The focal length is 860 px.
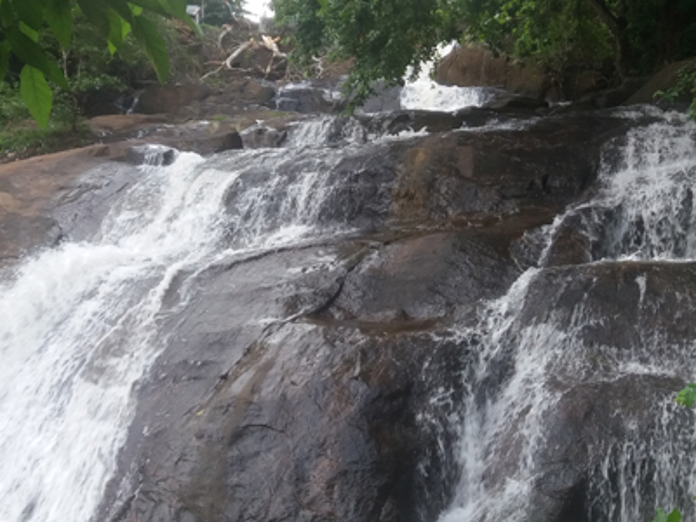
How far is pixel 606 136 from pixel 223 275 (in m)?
4.94

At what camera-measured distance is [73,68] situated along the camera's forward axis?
19965 millimetres

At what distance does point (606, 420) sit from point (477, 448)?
3.04 ft

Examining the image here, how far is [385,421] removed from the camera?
607cm

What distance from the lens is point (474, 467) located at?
6106mm

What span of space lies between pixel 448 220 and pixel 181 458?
4.33 metres

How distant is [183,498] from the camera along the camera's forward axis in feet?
19.8

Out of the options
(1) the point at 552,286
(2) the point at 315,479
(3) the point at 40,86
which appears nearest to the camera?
(3) the point at 40,86

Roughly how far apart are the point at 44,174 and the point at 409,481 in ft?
26.5

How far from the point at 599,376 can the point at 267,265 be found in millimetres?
3374

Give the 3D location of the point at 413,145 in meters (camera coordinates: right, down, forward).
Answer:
(0.79, -1.41, 10.52)

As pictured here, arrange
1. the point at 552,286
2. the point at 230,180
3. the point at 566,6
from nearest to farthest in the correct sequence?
the point at 552,286 → the point at 230,180 → the point at 566,6

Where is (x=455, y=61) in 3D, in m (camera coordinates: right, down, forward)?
(2.63, -4.91, 21.36)

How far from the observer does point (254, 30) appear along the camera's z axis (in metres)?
28.7

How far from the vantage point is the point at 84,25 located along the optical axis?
1702 mm

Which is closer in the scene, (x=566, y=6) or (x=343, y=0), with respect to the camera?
(x=343, y=0)

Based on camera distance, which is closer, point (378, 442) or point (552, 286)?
point (378, 442)

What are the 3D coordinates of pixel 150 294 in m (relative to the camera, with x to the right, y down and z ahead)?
(-1.99, 0.34, 8.55)

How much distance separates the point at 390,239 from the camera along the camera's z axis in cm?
856

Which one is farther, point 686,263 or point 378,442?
point 686,263

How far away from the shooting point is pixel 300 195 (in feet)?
34.1

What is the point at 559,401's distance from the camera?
6.02 metres

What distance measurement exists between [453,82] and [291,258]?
13736 millimetres
